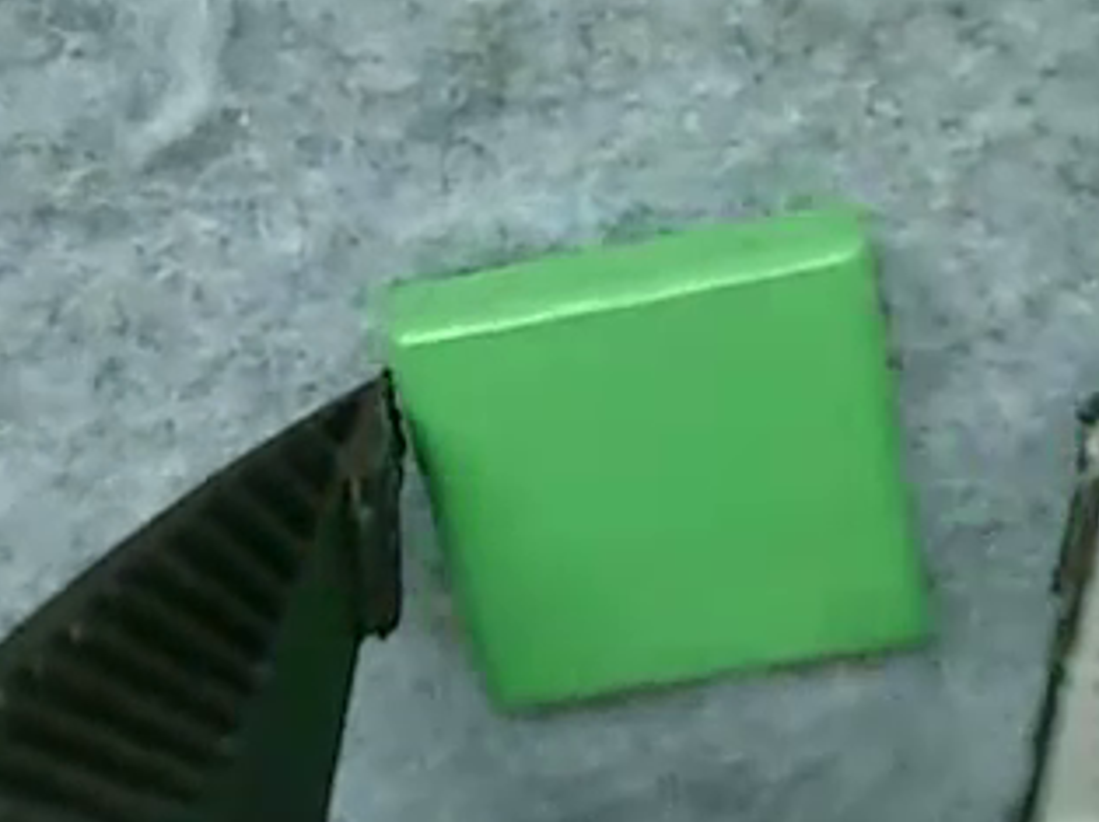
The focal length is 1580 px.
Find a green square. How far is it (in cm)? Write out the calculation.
Position in the image: (656, 459)
Opposite edges: (431, 498), (897, 421)
Span in the image = sqrt((897 - 431)^2 + (498 - 421)^2) = 472 px
Real span: about 3.4 cm
Depth = focal length * real span / span in the image = 1580 * 3.4 / 472 = 11.4 cm
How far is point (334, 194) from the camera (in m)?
0.116
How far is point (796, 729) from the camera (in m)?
0.134
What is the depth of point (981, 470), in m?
0.124
